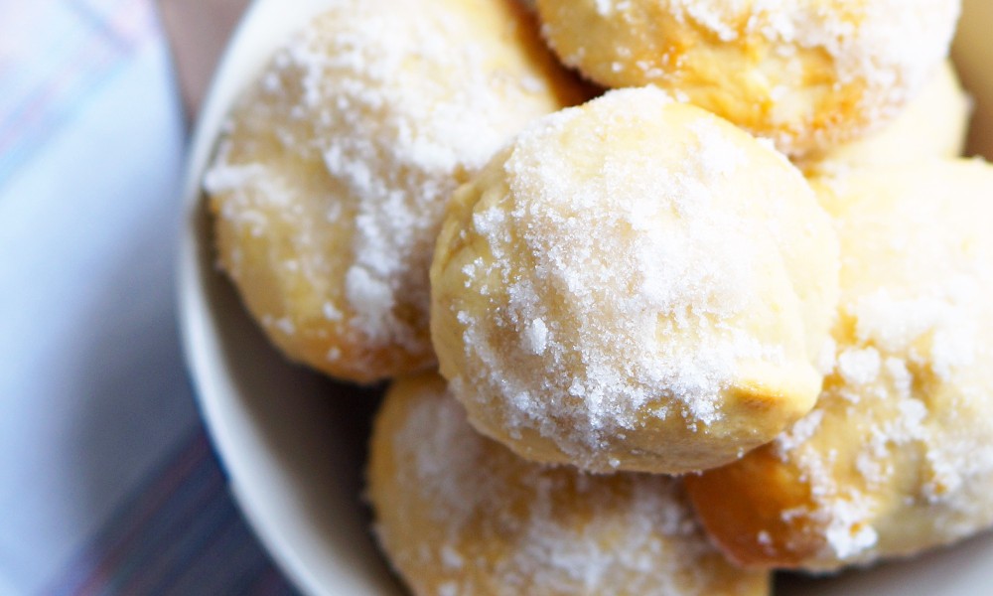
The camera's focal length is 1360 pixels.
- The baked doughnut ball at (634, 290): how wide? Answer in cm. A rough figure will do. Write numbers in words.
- five centimetres
